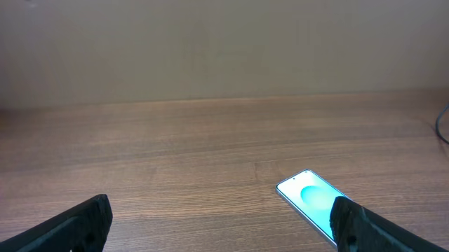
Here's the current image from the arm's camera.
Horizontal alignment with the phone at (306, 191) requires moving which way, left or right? right
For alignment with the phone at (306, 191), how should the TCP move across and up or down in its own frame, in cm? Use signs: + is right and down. 11.3, 14.7
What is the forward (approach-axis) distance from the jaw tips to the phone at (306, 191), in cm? 17.2
